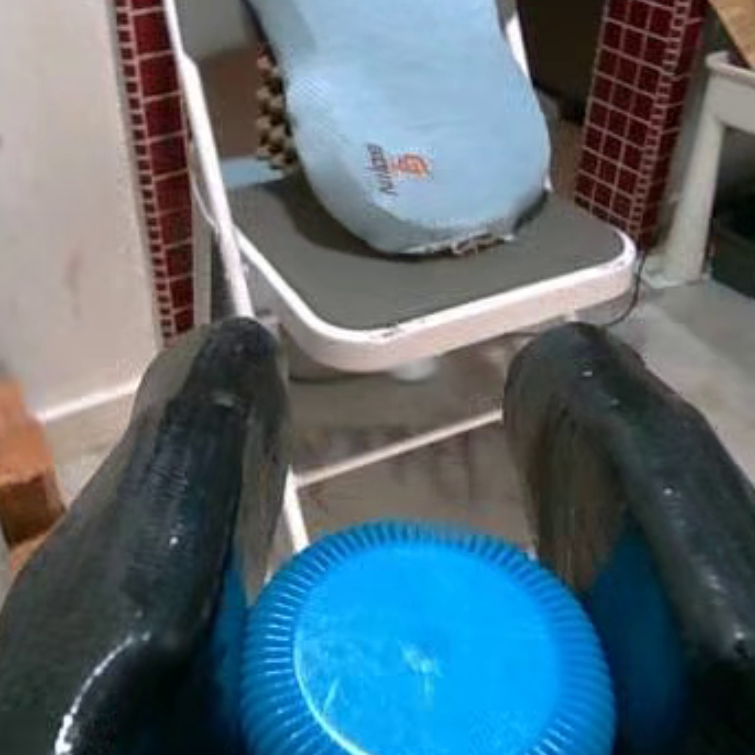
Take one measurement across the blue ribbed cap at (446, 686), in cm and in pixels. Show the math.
True size: about 2.7 cm
Edges: (241, 686), (610, 686)
Size in the image = 610 - 241 = 369 px
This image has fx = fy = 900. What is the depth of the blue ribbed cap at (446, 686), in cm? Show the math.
Depth = focal length * true size / size in the image = 900 * 2.7 / 369 = 6.6 cm
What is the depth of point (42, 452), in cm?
103.4
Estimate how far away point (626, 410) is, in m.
0.08
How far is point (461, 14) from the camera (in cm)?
97.1
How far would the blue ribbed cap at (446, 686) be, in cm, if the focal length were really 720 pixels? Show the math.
Depth = focal length * true size / size in the image = 720 * 2.7 / 369 = 5.3 cm
